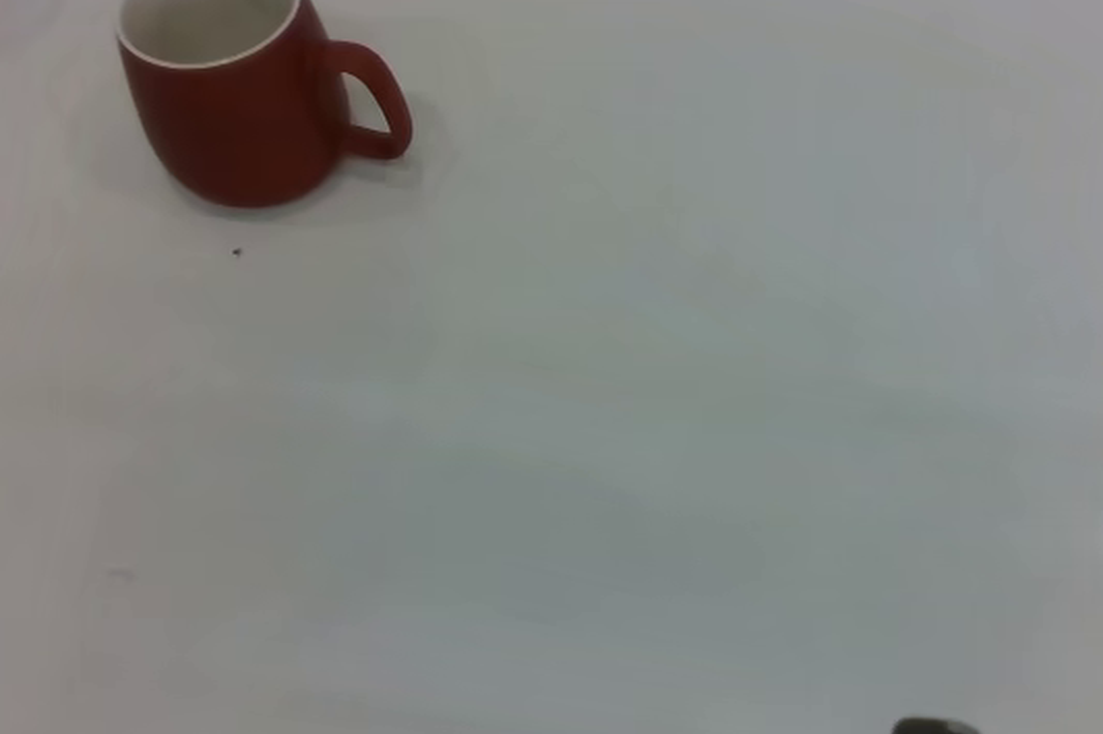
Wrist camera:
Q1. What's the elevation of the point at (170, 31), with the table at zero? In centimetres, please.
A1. ~6.7 cm.

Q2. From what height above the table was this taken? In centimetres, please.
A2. ~46.0 cm.

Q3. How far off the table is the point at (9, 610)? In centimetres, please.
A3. ~0.0 cm.

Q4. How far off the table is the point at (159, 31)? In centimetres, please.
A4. ~6.9 cm.

